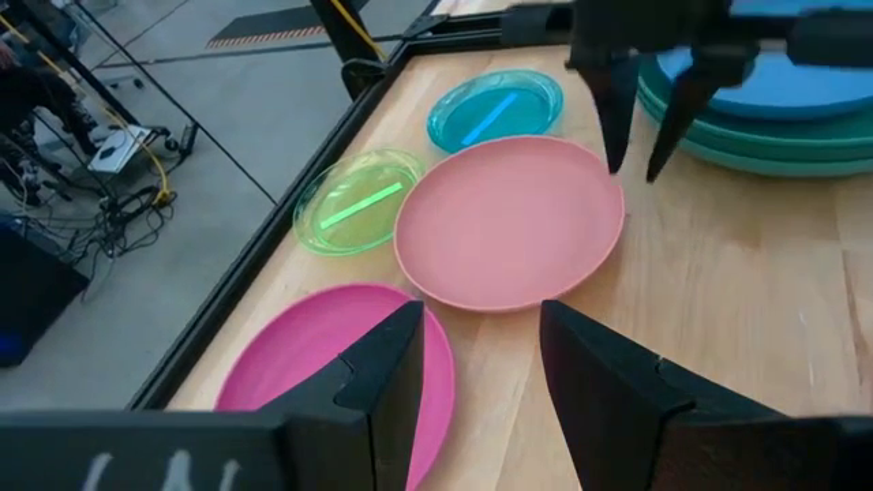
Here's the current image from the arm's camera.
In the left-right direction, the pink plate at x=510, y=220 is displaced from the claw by 5.3 cm right.
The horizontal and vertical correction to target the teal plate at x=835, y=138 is 25.8 cm right and 2.5 cm up.
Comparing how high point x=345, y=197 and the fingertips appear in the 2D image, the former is higher.
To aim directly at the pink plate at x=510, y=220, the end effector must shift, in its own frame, down.
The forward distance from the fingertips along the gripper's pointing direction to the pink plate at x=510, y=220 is 29.6 cm.
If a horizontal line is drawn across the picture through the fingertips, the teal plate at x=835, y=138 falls above it.
